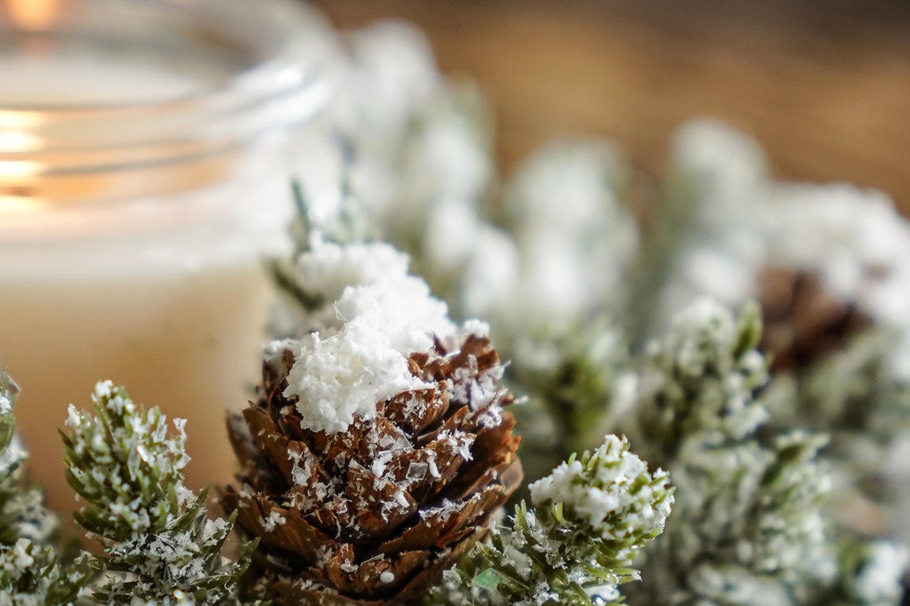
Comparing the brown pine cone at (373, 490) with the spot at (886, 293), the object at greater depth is the spot at (886, 293).
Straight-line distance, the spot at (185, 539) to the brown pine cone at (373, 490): 2.2 cm.
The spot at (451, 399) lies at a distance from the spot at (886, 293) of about 9.6 cm.
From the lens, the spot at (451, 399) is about 20.7 cm away.
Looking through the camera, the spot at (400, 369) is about 20.1 cm away.
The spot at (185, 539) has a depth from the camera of 20.2 cm.
